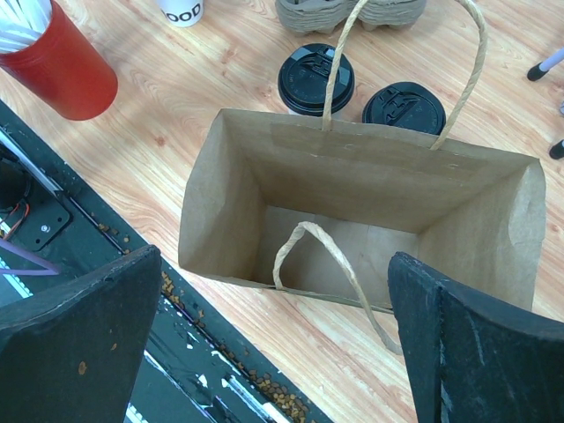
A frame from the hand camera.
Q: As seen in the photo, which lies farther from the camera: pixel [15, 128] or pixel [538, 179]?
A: pixel [15, 128]
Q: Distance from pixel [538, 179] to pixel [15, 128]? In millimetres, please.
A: ~691 mm
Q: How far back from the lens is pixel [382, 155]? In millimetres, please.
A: ~280 mm
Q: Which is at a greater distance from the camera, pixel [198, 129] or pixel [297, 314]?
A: pixel [198, 129]
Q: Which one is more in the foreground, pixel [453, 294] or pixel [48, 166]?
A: pixel [453, 294]
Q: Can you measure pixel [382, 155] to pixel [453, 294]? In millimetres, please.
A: ~201 mm
